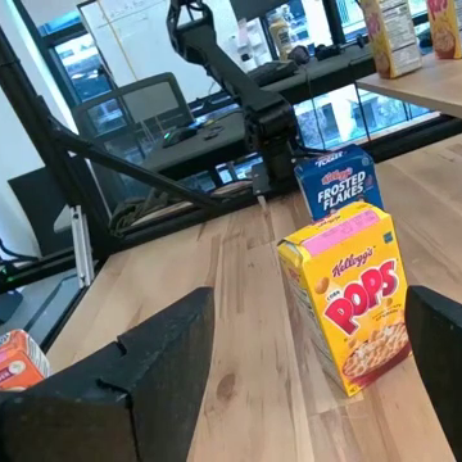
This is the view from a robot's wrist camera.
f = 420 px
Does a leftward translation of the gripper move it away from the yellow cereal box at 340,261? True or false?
True.
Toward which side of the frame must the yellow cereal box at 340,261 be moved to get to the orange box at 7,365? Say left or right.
left
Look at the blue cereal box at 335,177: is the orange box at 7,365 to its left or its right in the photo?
left
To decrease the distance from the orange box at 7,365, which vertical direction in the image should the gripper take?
down
